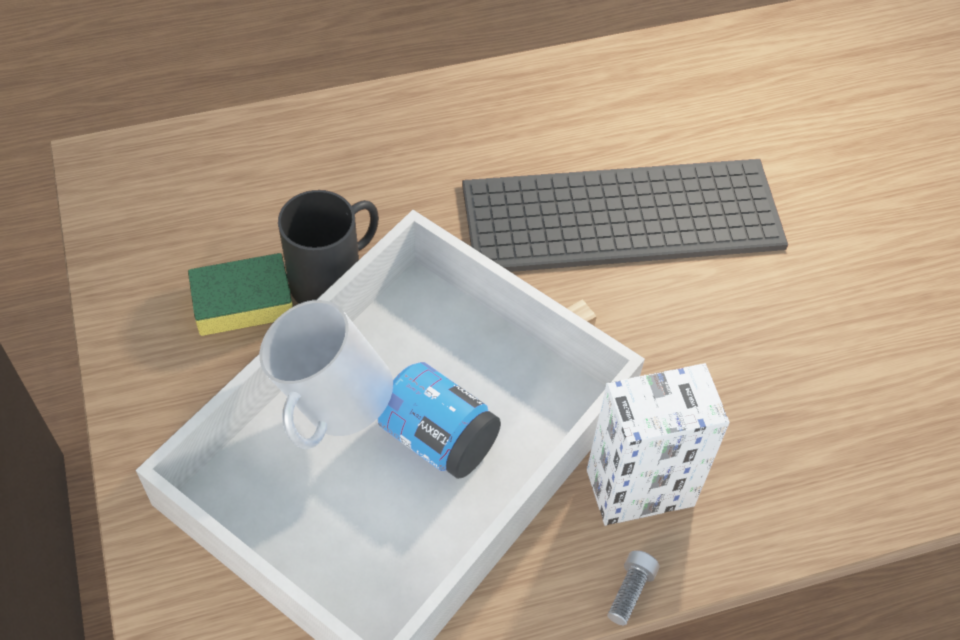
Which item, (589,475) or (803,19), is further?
(803,19)

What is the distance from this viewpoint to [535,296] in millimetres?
1229

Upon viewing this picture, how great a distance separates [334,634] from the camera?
103.3cm

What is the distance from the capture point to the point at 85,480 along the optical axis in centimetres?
199.4

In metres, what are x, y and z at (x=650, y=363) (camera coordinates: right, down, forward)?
(0.182, 0.046, 1.276)

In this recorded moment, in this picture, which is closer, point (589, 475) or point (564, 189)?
point (589, 475)

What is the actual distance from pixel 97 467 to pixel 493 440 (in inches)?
15.55

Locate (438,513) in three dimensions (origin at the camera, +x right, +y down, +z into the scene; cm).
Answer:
(-4.1, 18.9, 117.0)

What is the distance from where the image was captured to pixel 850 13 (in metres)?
1.59

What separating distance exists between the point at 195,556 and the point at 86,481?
935 millimetres

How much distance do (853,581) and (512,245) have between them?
96.3cm

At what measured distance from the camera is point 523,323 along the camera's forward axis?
4.191 ft

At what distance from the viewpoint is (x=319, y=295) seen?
1.27 metres

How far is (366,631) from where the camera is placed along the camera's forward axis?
110.2cm

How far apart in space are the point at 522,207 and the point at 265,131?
0.33 m

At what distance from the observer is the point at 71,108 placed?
8.061 feet

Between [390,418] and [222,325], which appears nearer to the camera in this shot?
[390,418]

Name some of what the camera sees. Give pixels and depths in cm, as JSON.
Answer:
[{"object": "bolt", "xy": [632, 585], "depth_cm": 111.2}, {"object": "mug", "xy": [334, 388], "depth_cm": 109.1}]
